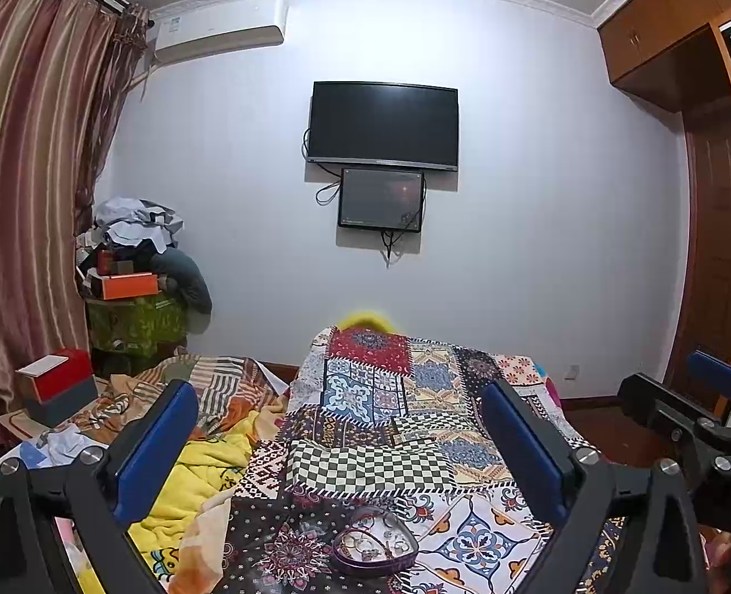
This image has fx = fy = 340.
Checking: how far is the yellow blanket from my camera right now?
The camera is 0.44 meters from the yellow blanket.
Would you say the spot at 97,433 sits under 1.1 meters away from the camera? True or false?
True.
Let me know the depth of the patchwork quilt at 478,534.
Its depth is about 0.37 meters.
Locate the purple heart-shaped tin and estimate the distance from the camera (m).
375,549, 0.32 meters
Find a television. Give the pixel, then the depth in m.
384,125, 1.51 meters
